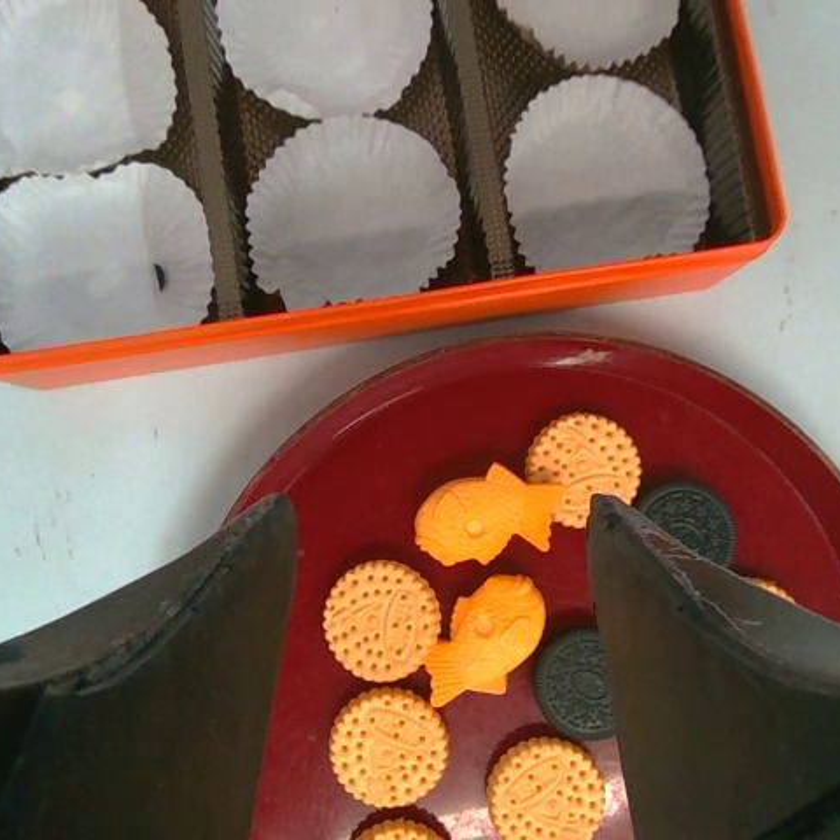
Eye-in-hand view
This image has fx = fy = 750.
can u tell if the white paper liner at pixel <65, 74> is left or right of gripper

left

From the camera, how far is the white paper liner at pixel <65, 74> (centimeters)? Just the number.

32.2

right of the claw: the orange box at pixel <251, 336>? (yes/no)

No

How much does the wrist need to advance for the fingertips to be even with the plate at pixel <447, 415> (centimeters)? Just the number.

12.6

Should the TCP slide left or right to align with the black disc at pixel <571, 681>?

right

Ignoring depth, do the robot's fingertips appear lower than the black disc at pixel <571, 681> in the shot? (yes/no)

No

